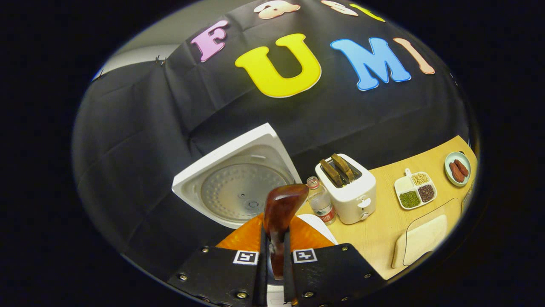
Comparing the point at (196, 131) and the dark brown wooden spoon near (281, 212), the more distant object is the point at (196, 131).
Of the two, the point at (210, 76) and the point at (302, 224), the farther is the point at (210, 76).
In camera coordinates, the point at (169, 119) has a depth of 22.4 inches.
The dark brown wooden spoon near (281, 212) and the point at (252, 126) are 21.7 inches apart.
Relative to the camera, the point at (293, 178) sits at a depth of 9.3 inches.
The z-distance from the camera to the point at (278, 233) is 3.8 inches.
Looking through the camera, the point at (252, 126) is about 23.3 inches away.
